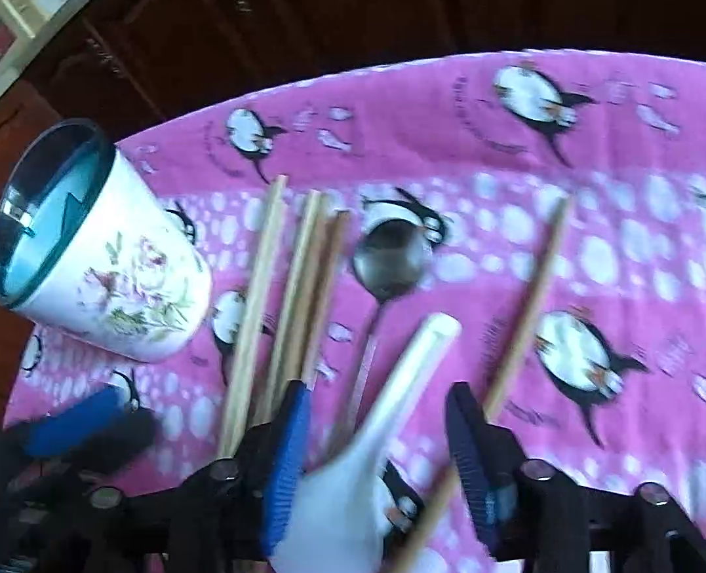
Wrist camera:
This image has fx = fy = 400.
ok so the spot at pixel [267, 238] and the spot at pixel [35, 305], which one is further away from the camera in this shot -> spot at pixel [267, 238]
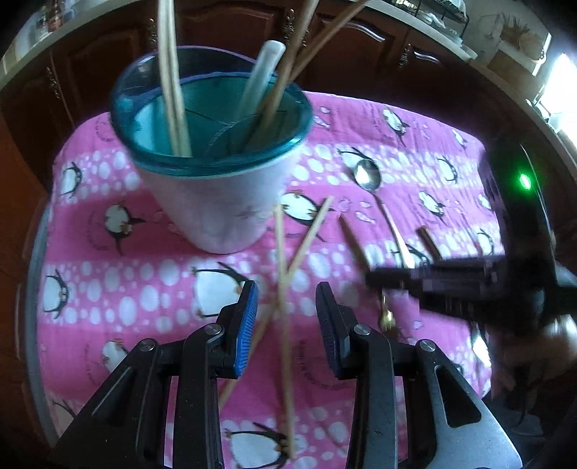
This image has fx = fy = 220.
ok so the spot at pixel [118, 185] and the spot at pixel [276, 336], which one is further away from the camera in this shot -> spot at pixel [118, 185]
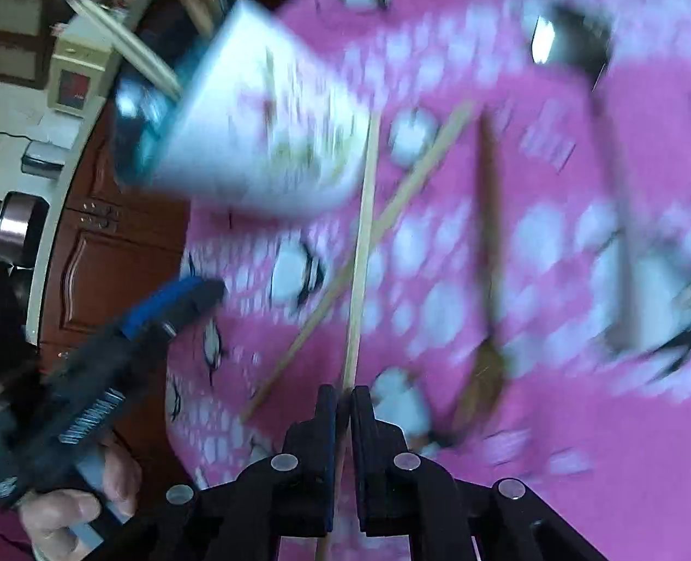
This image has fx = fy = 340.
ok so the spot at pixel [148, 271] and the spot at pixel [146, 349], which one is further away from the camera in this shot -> spot at pixel [148, 271]
